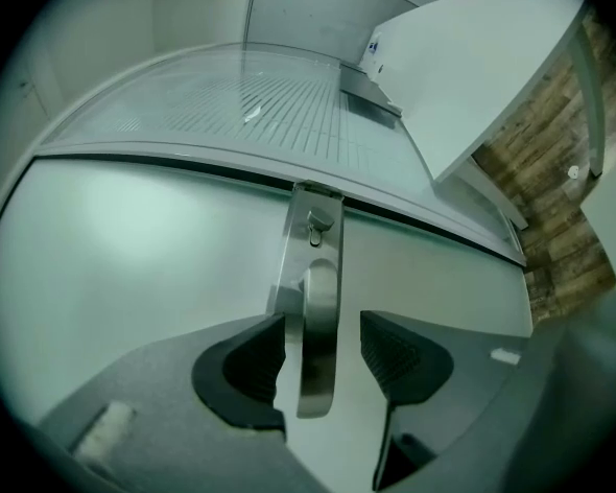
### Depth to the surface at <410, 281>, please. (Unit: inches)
Estimated at 8.0 inches.

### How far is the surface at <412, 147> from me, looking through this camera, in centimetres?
Estimated at 38.1 centimetres.

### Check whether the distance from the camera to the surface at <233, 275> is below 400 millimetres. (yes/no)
Yes

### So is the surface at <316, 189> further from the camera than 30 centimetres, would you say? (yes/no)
No

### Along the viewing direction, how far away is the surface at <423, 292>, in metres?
Depth: 0.202 metres.

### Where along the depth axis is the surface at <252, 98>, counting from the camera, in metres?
The camera is 0.303 metres from the surface at <252, 98>.

